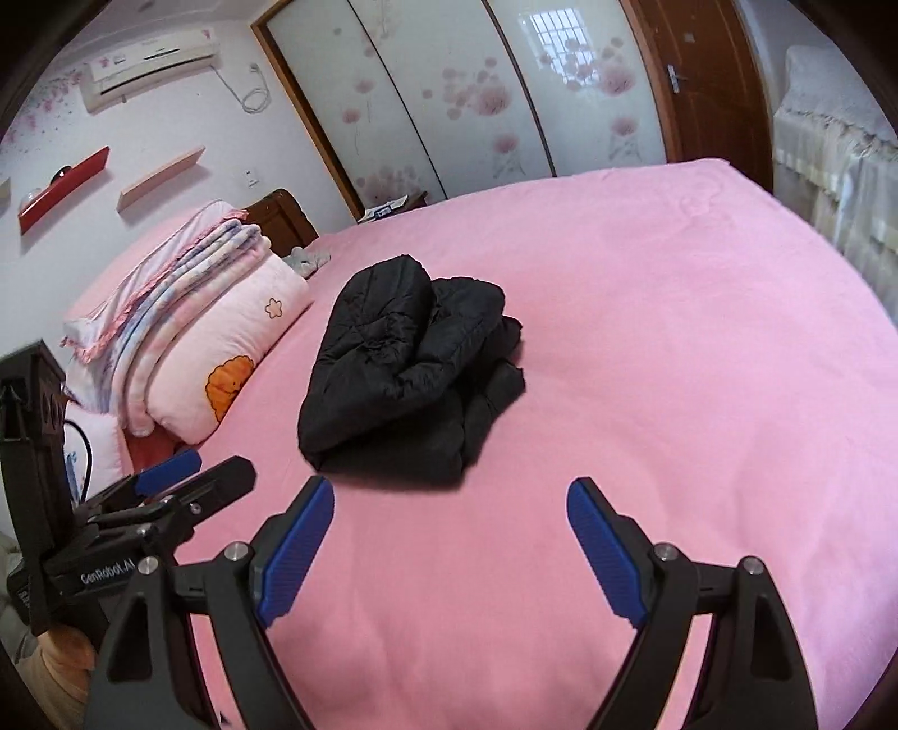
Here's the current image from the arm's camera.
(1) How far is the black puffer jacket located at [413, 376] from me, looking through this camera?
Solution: The camera is 0.36 meters from the black puffer jacket located at [413, 376].
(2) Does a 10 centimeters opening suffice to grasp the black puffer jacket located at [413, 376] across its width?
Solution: no
